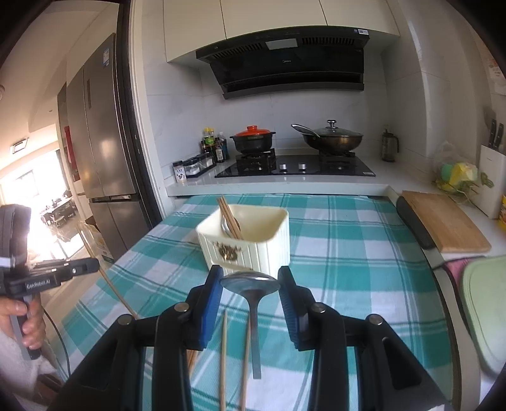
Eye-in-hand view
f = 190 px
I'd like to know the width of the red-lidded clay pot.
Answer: Around 20.6 cm across.
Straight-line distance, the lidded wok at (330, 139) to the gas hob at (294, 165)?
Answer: 23.2 cm
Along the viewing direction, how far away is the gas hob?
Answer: The depth is 93.1 cm.
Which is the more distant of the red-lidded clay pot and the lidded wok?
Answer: It would be the red-lidded clay pot.
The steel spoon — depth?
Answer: The depth is 12.1 cm.
